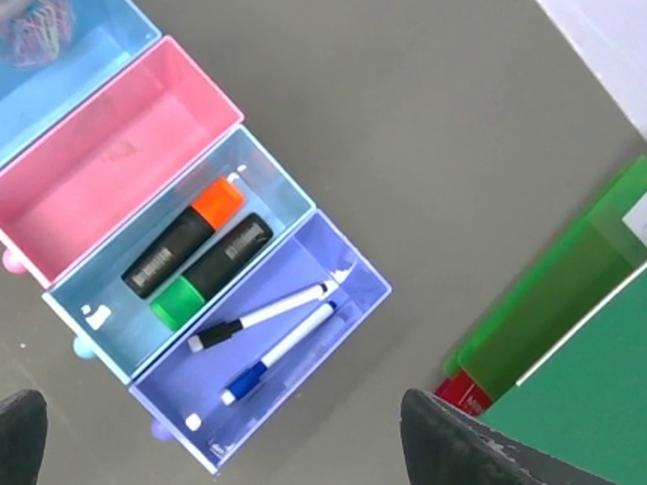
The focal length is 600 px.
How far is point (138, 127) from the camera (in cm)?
44.1
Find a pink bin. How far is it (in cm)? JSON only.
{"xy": [121, 147], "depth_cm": 43.8}
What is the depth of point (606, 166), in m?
0.50
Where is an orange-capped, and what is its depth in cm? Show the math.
Position in the image: (222, 200)
Edge pixels: (203, 218), (234, 187)
Size in pixels = √((234 - 203)² + (218 - 187)²) = 44 px
True size ≈ 3.3 cm
Distance from the camera = focal length · true size / size in pixels = 600 · 3.3 / 44 = 45.0 cm
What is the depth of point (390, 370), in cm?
45.8
